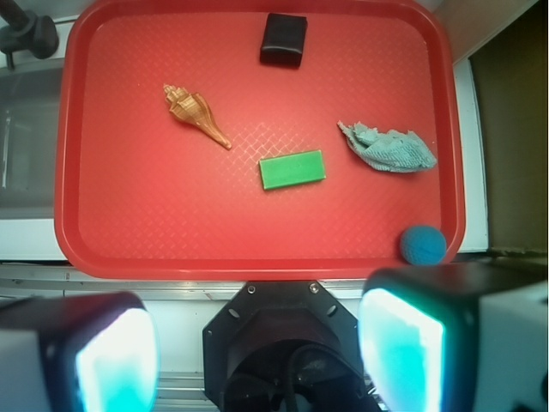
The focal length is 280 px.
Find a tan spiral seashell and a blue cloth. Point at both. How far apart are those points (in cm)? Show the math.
Tan spiral seashell: at (195, 114), depth ≈ 27.4 cm
Blue cloth: at (389, 148), depth ≈ 26.7 cm
Offset in the image plane ≈ 19.0 cm
Depth offset = 27.4 − 26.7 = 0.7 cm
Total distance = √(offset in the image plane² + depth offset²) = √(19.0² + 0.7²) = 19.0 cm
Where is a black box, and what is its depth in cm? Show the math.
Position in the image: (283, 39)
Opposite edges: (263, 37), (303, 43)
Span in the image = √((303 − 263)² + (43 − 37)²) = 40 px
Actual span ≈ 4.1 cm
Depth = focal length × actual span ÷ span in the image = 280 × 4.1 ÷ 40 = 28.7 cm
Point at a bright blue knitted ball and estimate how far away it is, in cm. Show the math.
Position in the image: (423, 244)
Opposite edges: (400, 245), (446, 245)
Span in the image = 446 − 400 = 46 px
Actual span ≈ 4.0 cm
Depth = focal length × actual span ÷ span in the image = 280 × 4.0 ÷ 46 = 24.3 cm
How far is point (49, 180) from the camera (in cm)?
28.9
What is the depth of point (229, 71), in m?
0.297
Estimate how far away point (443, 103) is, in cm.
29.3
